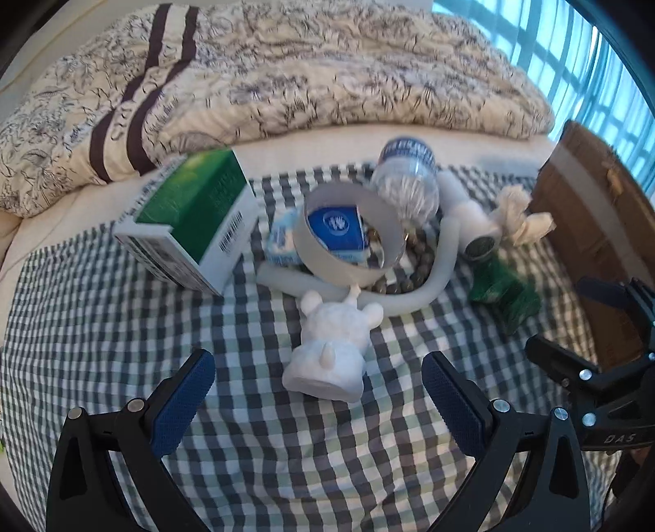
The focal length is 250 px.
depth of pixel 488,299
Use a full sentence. The depth at pixel 488,299 is 17 centimeters.
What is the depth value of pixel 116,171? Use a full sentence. The camera sees pixel 116,171 at a depth of 28 centimeters.
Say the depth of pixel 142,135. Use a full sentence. Along the camera's viewing axis, pixel 142,135 is 26 centimeters out.
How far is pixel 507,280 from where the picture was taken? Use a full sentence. Pixel 507,280 appears at a camera distance of 16 centimeters.
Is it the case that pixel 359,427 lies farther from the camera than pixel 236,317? nope
